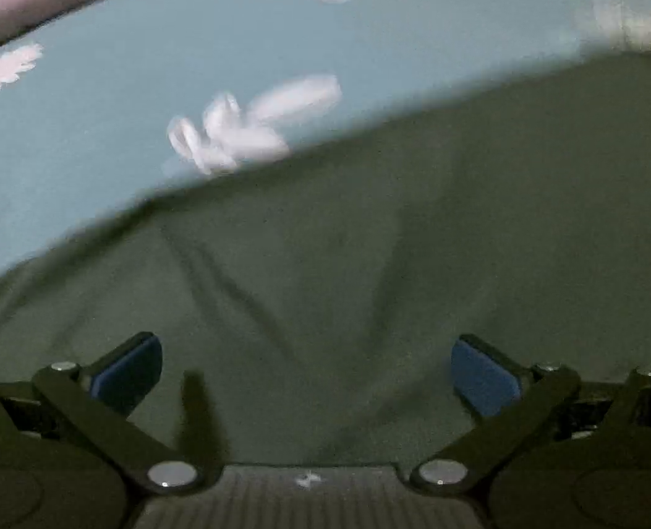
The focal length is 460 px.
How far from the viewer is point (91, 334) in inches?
7.34

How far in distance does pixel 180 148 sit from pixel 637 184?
27.2cm

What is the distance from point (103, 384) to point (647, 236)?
0.786 feet

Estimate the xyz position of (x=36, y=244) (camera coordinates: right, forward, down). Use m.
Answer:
(-0.166, 0.229, -0.009)

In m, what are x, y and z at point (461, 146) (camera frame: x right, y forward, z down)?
(0.075, 0.242, -0.064)

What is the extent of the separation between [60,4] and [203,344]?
1.951 ft

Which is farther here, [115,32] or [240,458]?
[115,32]

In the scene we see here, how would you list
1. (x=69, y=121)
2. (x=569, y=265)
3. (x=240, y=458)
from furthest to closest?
(x=69, y=121) > (x=569, y=265) > (x=240, y=458)

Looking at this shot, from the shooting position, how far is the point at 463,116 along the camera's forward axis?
259 mm

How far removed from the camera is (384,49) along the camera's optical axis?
324 millimetres

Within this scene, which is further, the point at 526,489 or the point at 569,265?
the point at 569,265

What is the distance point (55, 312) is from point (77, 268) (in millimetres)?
27

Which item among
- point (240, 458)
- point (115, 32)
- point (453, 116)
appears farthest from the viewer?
point (115, 32)

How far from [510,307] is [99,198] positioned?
22.6 centimetres

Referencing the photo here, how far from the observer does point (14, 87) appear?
0.37 meters

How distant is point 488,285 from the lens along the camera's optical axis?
18.7 centimetres

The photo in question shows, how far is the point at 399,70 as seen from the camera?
303 millimetres

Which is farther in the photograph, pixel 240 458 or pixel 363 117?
pixel 363 117

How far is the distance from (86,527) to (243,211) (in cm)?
18.8

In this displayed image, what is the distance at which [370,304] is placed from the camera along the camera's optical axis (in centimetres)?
18.7

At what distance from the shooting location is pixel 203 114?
0.948 ft

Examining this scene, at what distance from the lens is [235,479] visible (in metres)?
0.06

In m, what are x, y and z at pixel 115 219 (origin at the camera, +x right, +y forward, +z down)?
(-0.111, 0.227, -0.022)
